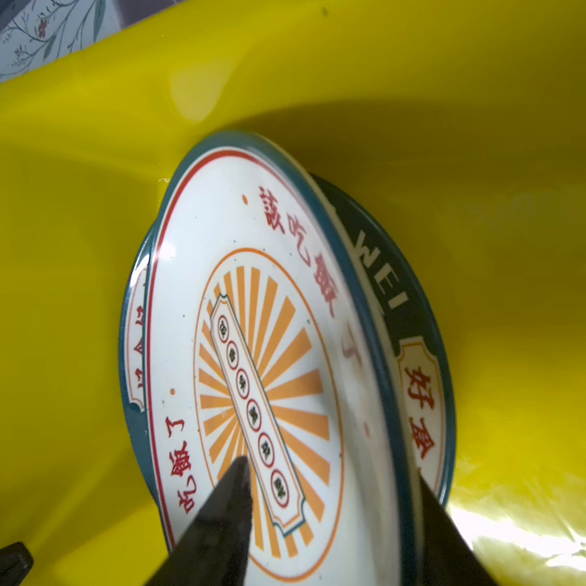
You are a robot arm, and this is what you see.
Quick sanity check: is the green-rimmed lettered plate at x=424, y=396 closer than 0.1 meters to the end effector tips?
yes
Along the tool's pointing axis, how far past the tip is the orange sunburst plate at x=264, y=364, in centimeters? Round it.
About 4 centimeters, forward only.
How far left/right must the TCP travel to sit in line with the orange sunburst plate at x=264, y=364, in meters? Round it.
Probably 0.02 meters to the left.
